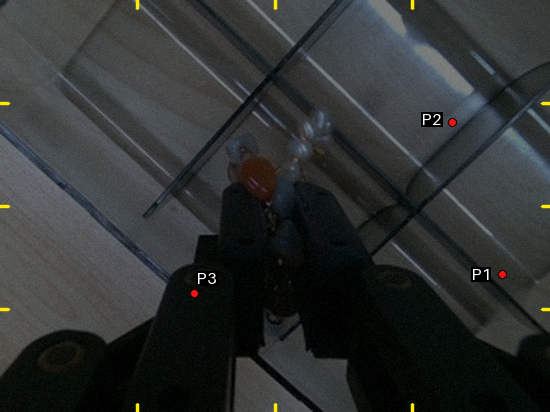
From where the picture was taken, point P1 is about 15.5cm away.
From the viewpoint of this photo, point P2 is 14.3cm away.
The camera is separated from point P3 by 6.8cm.
